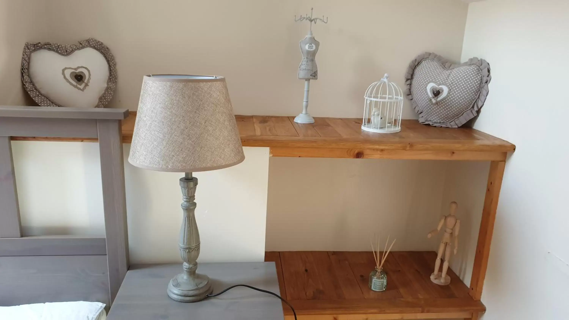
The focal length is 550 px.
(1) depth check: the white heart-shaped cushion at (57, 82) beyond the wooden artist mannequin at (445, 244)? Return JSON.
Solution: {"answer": false}
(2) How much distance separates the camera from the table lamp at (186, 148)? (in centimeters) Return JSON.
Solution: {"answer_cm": 129.0}
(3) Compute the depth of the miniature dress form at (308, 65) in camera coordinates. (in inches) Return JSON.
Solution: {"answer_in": 71.6}
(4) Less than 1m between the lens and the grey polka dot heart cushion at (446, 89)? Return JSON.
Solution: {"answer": false}
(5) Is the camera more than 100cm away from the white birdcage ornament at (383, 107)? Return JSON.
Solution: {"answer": true}
